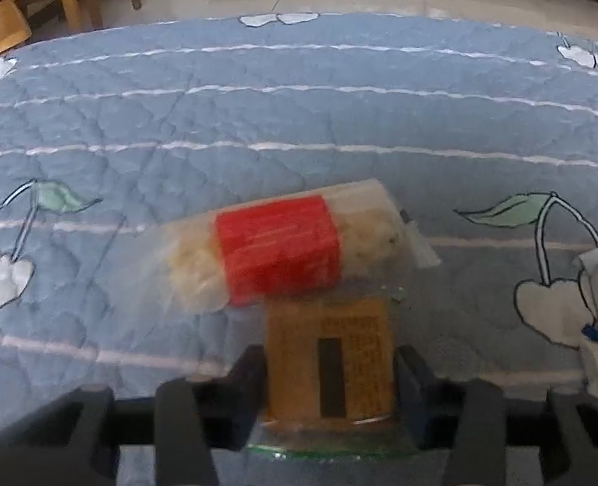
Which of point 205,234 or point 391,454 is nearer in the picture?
point 391,454

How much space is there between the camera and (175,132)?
0.830ft

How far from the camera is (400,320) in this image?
16.0 centimetres

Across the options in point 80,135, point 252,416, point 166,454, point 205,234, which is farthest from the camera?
point 80,135

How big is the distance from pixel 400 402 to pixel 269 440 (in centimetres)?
3.7

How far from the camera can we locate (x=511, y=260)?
0.580ft

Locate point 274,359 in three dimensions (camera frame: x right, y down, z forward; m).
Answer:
(-0.007, 0.030, 0.125)

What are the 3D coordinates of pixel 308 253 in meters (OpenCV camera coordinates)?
(0.003, 0.004, 0.162)

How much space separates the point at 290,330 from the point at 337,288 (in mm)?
46

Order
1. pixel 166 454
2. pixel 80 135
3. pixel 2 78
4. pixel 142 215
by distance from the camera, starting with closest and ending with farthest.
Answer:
pixel 166 454, pixel 142 215, pixel 80 135, pixel 2 78

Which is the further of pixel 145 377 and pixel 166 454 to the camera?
pixel 145 377

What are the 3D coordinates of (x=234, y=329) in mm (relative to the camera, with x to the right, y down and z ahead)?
(-22, 29, 162)

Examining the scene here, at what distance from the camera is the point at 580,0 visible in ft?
6.530

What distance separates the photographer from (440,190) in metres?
0.208

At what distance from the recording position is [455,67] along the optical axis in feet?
0.970

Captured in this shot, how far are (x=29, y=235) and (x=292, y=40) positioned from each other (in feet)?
0.747

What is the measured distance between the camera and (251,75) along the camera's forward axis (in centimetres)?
29.5

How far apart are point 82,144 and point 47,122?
0.050 m

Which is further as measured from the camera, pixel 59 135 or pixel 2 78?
pixel 2 78

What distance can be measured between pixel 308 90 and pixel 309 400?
0.204m

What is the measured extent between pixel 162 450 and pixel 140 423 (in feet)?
0.059

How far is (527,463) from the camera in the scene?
118mm

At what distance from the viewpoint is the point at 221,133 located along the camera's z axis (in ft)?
0.815
